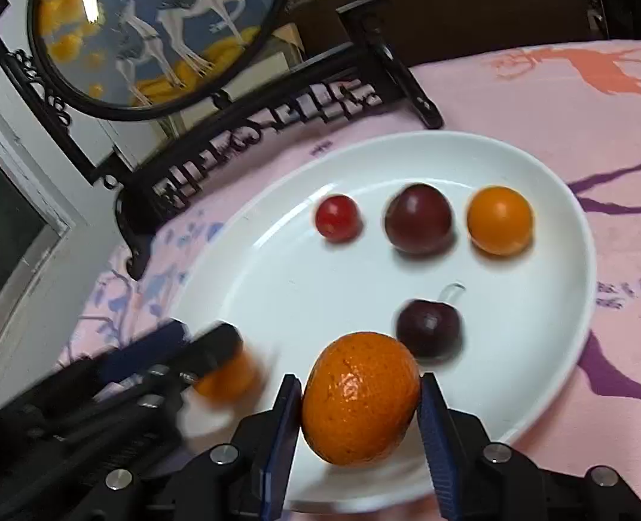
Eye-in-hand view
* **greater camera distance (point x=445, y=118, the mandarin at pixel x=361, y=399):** point x=445, y=118
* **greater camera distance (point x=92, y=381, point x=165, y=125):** point x=165, y=125
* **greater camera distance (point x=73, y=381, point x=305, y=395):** point x=73, y=381
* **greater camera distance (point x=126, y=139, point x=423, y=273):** point x=126, y=139
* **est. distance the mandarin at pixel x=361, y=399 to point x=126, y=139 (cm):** 143.7
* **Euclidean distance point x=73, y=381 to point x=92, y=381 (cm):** 1.2
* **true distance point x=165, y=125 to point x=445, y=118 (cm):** 134.5
